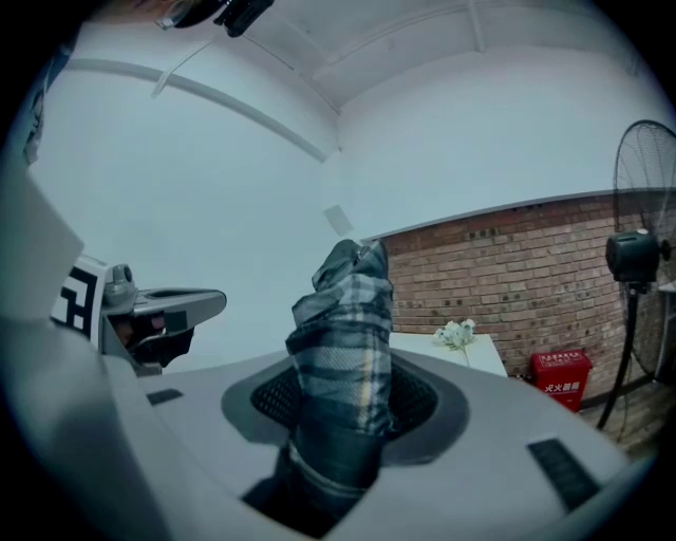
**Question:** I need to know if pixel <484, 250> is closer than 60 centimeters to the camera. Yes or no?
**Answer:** No.

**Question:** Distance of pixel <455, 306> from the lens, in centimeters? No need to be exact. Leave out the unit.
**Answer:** 89

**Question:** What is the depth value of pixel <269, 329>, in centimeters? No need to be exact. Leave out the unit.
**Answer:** 70

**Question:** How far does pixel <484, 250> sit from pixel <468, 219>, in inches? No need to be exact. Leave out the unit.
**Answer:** 9

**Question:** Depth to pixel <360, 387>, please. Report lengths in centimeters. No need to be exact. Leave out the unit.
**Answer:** 6

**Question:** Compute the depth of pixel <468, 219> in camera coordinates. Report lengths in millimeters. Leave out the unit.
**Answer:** 857

